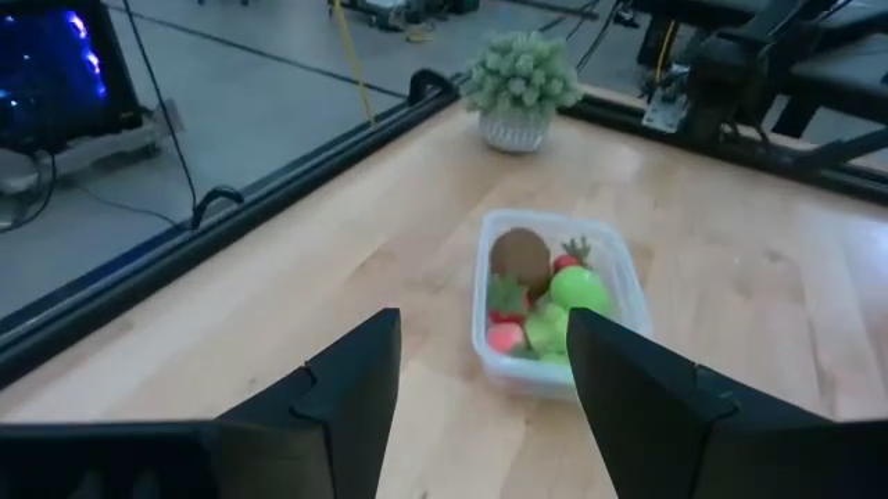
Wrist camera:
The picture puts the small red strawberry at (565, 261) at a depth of fifteen inches.
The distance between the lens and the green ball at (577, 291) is thirteen inches.
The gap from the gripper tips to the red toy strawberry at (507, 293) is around nine inches.
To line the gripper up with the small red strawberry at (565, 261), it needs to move four inches to the right.
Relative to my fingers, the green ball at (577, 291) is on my right.
